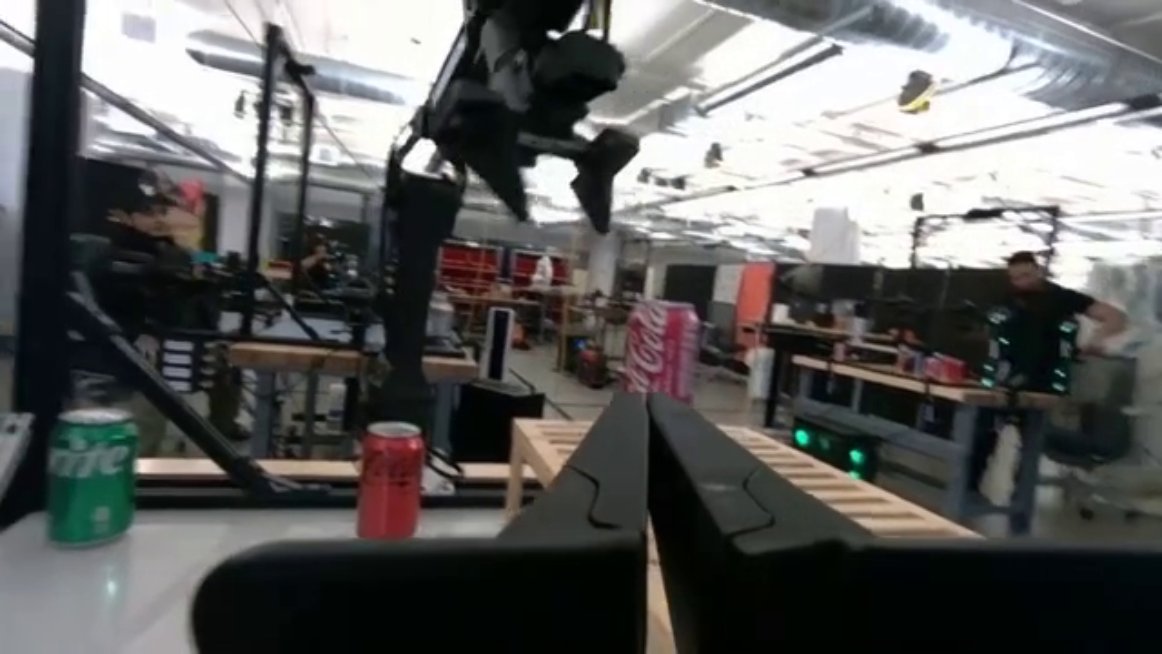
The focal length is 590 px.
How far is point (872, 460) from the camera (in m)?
3.291
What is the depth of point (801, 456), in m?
0.522
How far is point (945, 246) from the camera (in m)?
3.984
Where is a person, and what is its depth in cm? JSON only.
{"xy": [1037, 336], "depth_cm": 318.3}
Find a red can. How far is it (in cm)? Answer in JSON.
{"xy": [661, 349], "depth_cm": 51.8}
